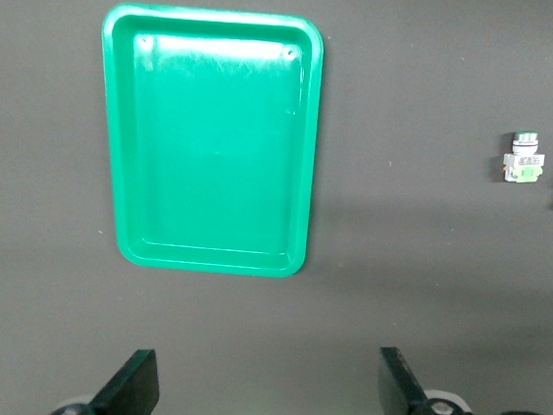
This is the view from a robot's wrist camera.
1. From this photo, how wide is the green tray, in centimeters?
26.0 centimeters
